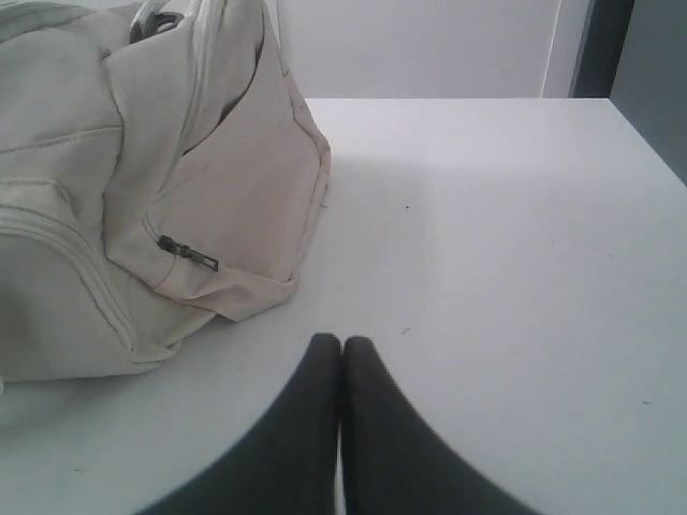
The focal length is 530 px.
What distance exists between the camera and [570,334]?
356 mm

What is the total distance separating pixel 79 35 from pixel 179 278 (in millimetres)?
151

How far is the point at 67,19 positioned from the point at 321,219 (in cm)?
26.1

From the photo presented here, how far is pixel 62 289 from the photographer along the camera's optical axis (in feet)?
0.870

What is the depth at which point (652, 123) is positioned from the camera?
3.386 feet

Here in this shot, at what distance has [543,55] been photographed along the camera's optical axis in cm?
102.1

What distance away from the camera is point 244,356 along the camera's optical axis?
0.360 metres

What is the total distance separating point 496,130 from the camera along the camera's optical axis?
62.6 centimetres

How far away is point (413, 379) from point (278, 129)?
223 mm

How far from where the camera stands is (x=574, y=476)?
0.275 m

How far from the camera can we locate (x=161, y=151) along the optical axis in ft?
0.910

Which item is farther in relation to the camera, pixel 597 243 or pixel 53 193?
pixel 597 243

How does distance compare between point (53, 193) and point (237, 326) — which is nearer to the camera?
point (53, 193)

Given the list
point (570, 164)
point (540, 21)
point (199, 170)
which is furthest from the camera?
point (540, 21)

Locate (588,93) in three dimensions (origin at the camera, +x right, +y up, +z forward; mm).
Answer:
(466, 264, 1008)

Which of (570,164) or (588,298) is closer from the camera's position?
(588,298)

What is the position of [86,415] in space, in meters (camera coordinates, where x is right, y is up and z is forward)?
(-0.158, -0.113, 0.330)

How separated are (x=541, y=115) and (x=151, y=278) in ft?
1.691

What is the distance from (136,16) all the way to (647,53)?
934 millimetres

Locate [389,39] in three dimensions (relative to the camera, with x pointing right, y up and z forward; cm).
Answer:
(9.3, 38.3, 104.7)

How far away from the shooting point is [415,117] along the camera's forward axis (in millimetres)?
675

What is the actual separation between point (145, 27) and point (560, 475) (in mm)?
339

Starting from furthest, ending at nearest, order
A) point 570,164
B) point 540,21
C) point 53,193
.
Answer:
point 540,21 → point 570,164 → point 53,193
